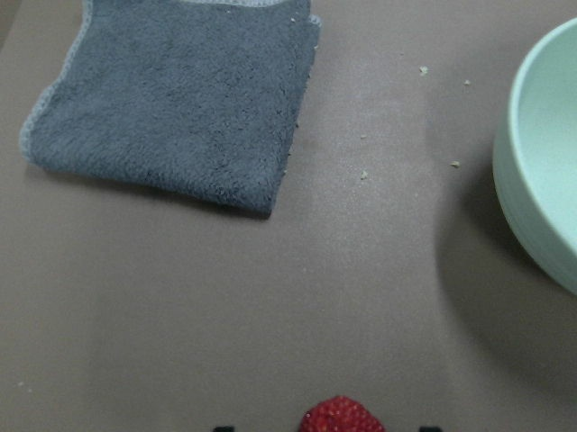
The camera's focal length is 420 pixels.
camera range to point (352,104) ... 22.1 cm.
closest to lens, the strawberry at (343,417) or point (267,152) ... The strawberry at (343,417).
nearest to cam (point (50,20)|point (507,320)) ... Point (507,320).
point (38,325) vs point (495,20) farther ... Point (495,20).
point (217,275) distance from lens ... 18.7 cm.
